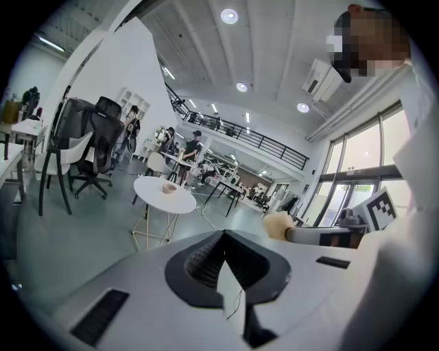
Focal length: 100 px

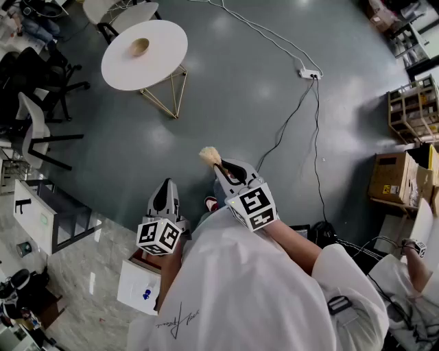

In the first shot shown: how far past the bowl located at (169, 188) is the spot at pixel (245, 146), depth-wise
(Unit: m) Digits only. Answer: 4.16
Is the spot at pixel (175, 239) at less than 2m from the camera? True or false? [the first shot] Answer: True
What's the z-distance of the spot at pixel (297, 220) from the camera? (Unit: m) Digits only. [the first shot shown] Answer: 3.21
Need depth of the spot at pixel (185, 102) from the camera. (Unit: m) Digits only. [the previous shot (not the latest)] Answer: 5.61
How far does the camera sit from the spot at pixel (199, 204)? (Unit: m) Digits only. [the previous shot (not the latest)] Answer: 2.48
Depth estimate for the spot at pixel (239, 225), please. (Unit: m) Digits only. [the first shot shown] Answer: 2.37
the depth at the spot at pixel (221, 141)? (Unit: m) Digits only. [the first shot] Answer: 5.21
